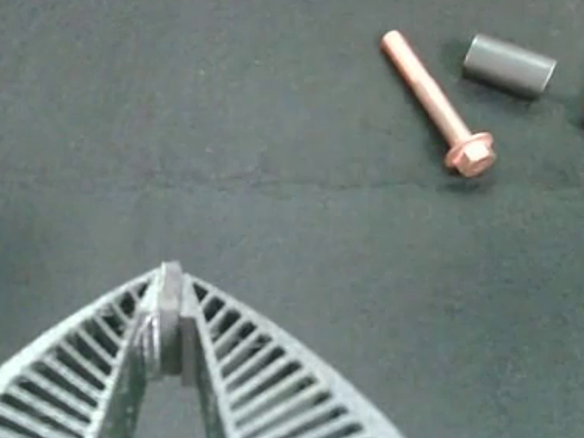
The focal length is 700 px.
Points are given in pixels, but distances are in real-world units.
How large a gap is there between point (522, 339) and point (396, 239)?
58mm

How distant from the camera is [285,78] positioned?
321 millimetres

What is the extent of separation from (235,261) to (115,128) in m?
0.09

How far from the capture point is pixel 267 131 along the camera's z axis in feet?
1.02

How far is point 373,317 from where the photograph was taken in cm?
27.6

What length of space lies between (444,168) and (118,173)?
142 mm

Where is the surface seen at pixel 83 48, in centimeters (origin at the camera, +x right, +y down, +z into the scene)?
(-10.4, -8.5, 34.1)

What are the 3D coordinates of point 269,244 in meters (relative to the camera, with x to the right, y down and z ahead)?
(-0.009, 0.011, 0.292)

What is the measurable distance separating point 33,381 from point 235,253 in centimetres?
19.6

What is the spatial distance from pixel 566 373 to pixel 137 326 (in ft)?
0.63

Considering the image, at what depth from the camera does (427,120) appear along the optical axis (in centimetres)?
30.4

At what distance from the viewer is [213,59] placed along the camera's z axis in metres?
0.33

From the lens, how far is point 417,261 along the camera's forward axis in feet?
0.93

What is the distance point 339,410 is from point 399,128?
0.726 ft

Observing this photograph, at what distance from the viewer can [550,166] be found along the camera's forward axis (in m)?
0.29

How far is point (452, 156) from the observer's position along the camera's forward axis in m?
0.28

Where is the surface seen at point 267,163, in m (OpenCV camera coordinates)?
(-0.011, -0.024, 0.306)

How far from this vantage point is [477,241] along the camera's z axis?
28.2 cm
